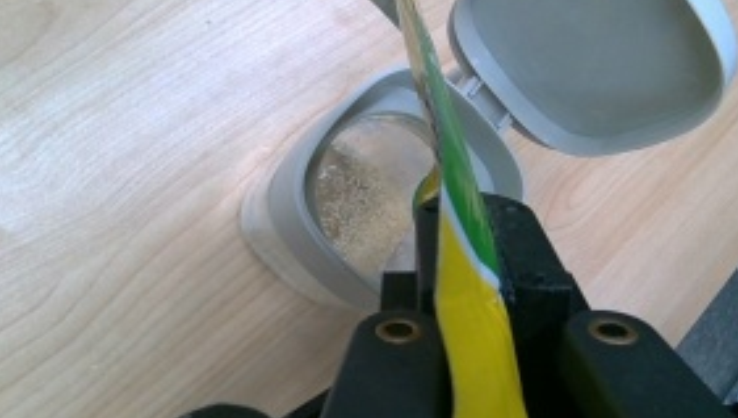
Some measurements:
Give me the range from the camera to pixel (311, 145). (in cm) 17.7 cm
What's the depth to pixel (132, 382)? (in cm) 24.3 cm
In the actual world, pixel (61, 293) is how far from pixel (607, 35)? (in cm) 22.4 cm
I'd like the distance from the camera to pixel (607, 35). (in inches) 6.4 in
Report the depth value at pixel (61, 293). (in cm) 23.8 cm
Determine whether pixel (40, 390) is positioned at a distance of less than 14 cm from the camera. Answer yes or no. no
